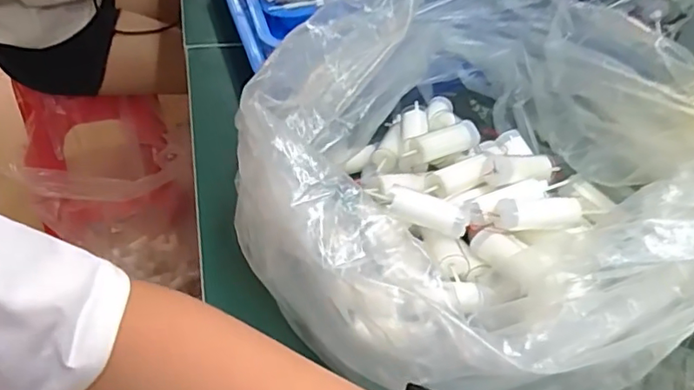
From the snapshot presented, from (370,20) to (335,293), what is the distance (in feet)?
0.669

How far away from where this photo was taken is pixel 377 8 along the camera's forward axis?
0.416 metres

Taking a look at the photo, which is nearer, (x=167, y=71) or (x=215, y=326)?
(x=215, y=326)

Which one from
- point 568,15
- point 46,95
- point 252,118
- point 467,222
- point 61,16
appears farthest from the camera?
point 46,95

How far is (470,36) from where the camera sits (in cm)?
47.8

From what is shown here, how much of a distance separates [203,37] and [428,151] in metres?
0.326

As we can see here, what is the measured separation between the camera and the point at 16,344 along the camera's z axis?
22.3 cm

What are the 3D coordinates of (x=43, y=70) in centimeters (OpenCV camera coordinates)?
(-55.2, -22.7, 96.1)

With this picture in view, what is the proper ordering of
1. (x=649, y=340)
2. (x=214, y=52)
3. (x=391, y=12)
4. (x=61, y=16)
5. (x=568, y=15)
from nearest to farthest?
1. (x=649, y=340)
2. (x=391, y=12)
3. (x=568, y=15)
4. (x=214, y=52)
5. (x=61, y=16)

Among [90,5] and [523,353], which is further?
[90,5]

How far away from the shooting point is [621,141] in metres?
0.396

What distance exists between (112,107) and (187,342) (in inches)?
37.01

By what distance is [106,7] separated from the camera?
3.262 feet

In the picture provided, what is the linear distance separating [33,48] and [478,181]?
2.755ft

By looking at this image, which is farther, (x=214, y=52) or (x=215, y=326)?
(x=214, y=52)

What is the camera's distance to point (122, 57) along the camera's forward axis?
38.97 inches

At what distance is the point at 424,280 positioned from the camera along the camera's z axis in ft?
0.900

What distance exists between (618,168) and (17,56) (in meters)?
0.950

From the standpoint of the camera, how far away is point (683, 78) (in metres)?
0.377

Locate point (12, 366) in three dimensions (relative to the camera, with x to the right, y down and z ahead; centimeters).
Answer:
(-14.7, 7.5, 22.6)

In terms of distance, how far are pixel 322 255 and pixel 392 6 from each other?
0.225 metres

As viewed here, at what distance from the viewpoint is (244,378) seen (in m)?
0.252

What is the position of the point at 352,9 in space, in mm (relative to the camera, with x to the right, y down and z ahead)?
(2, -131, 410)
